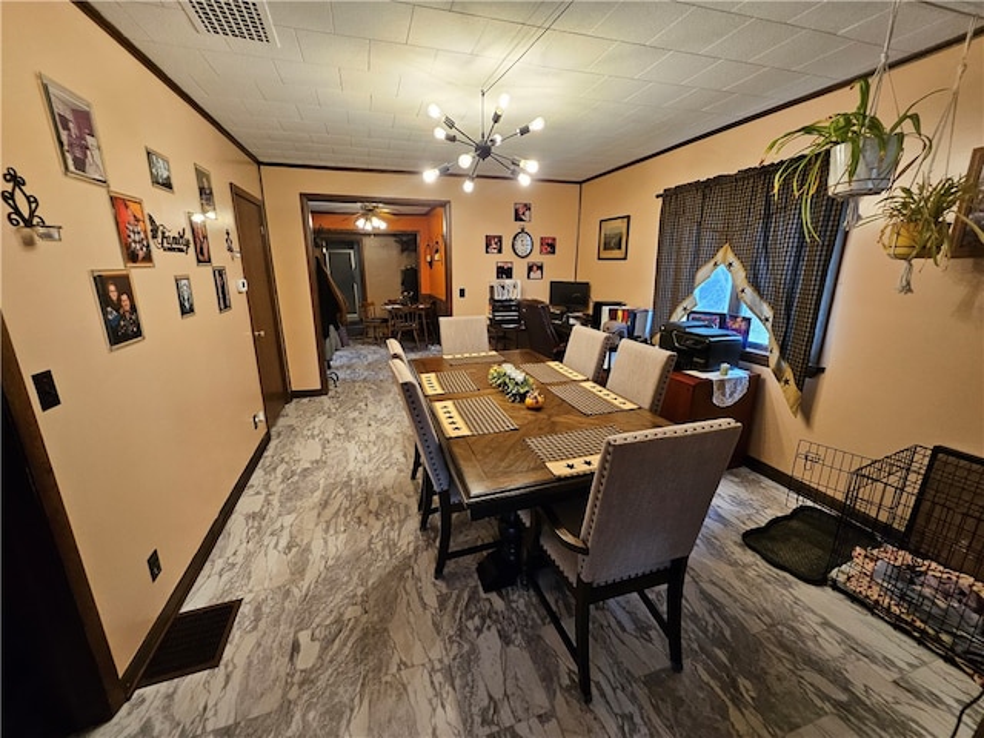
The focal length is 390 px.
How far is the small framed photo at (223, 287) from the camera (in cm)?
263.7
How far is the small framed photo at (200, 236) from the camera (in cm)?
237.5
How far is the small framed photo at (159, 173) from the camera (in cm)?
195.5
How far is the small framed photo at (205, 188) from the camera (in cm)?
253.1
